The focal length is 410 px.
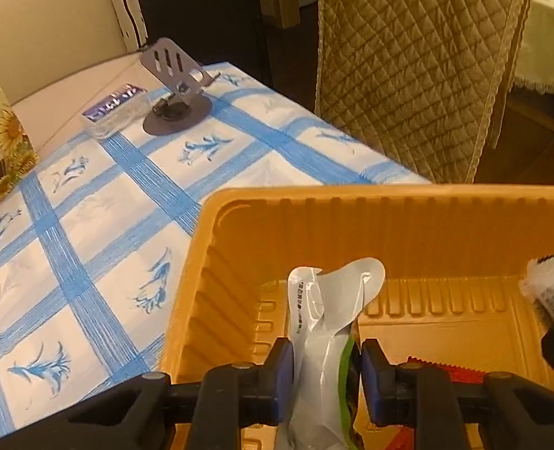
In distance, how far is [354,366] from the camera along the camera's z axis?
0.134 metres

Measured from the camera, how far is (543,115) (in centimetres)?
151.0

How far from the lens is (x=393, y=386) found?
0.095 m

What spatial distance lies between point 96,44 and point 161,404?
118.3 centimetres

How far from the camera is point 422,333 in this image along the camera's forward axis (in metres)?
0.244

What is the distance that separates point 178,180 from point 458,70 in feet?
1.710

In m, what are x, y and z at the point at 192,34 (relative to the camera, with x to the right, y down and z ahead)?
(-0.203, -0.433, 0.853)

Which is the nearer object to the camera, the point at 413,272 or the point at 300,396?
the point at 300,396

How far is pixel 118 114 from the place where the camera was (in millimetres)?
465

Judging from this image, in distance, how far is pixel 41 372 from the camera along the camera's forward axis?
26.6 cm

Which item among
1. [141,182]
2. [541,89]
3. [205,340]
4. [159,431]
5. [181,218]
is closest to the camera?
[159,431]

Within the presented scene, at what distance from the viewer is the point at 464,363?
0.225m

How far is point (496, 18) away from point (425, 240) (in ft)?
1.630

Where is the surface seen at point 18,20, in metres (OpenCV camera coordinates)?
(-0.692, -0.535, 0.813)

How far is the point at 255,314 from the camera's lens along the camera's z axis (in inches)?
10.61

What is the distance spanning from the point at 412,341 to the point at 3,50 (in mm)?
1144

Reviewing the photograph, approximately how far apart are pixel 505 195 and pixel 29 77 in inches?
45.27

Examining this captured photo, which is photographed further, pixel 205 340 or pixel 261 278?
pixel 261 278

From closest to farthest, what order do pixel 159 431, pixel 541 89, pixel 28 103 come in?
pixel 159 431
pixel 28 103
pixel 541 89

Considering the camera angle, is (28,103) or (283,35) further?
(283,35)

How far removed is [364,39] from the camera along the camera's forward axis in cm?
73.6

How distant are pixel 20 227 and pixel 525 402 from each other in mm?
466

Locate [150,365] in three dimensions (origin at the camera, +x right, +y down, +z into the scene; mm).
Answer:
(-89, 94, 259)
